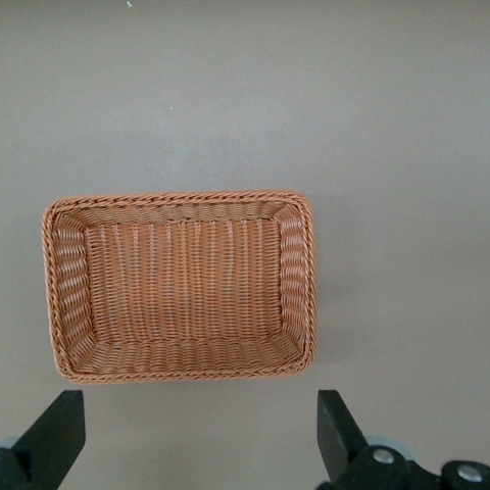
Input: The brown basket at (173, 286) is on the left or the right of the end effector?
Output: Left.
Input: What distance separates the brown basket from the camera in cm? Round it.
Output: 56 centimeters.
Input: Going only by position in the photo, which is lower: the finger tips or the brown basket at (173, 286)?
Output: The finger tips.
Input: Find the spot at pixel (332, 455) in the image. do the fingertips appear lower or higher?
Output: Higher.
